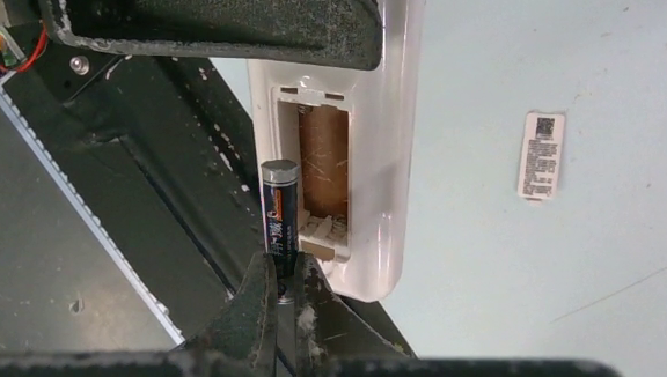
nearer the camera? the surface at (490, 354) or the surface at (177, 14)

The surface at (177, 14).

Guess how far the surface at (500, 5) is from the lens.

0.331m.

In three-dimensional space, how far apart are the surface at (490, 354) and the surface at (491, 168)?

0.137m.

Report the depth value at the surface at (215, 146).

0.366m.

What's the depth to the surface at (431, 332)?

0.373m.

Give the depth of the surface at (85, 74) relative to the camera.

0.362m.

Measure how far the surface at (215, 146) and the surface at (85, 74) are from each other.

0.114m.

